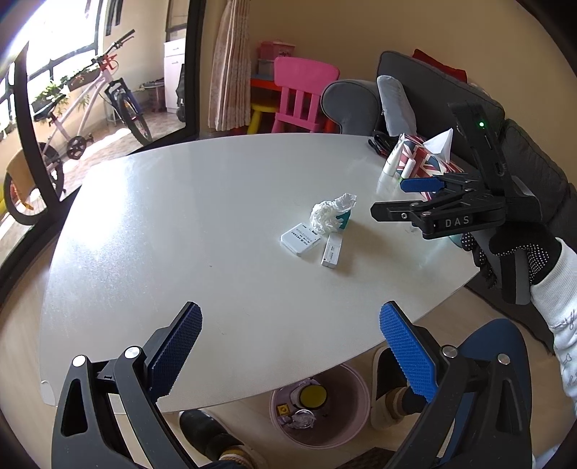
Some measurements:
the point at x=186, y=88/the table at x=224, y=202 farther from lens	point at x=186, y=88
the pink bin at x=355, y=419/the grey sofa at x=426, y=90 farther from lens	grey sofa
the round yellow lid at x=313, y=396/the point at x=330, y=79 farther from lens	point at x=330, y=79
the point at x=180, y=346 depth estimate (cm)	8
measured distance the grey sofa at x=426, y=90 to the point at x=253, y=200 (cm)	114
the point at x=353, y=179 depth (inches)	17
